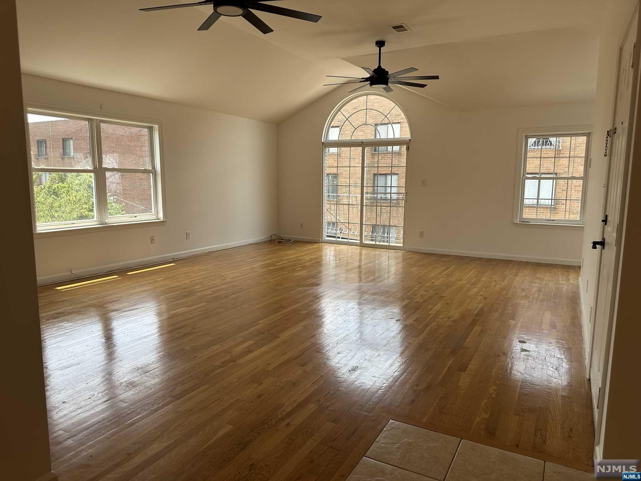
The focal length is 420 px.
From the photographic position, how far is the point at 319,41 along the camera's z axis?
15.5ft

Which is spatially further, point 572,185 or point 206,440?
point 572,185

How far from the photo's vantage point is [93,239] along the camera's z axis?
586 centimetres

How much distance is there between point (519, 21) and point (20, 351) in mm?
4672

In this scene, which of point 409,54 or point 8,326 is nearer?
point 8,326

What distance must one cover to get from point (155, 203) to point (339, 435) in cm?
562

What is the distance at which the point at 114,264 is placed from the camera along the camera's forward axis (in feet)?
20.3

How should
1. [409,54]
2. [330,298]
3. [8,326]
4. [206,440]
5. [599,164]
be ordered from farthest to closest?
[409,54]
[330,298]
[599,164]
[206,440]
[8,326]

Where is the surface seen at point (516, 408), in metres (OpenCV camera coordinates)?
(1.18, 1.00, 2.53)

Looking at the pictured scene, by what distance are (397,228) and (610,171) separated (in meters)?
5.65

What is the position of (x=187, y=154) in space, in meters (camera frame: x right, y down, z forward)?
(-2.26, -1.47, 7.19)

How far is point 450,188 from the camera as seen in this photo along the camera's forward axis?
7.64 metres

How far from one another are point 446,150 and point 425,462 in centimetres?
642

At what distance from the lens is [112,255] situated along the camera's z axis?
20.1 feet

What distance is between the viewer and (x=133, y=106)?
6.25 m

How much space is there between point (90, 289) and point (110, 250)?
1.06 m

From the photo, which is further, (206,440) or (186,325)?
(186,325)

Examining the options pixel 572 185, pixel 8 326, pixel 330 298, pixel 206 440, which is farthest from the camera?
pixel 572 185

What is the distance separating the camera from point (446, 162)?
7609 mm

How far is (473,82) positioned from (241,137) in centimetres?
434

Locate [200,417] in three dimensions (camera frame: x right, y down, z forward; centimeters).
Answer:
(-68, 100, 239)

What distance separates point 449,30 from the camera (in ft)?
14.3

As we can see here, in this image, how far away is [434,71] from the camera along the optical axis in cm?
626
